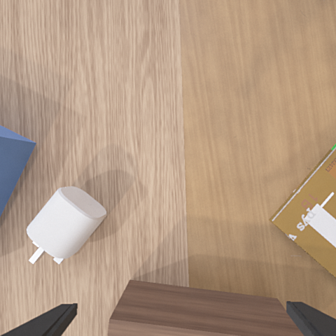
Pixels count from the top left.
range to the plug at <65, 223> (cm) ... 18
distance from point <6, 66> to the plug at <65, 223> (cm) ... 15
3D dist point <297, 70> to point <280, 91> (cm) ... 2
range to point <297, 70> (cm) ... 20
point <245, 59> depth value (cm) ... 21
point <280, 91> distance to camera (cm) ... 20
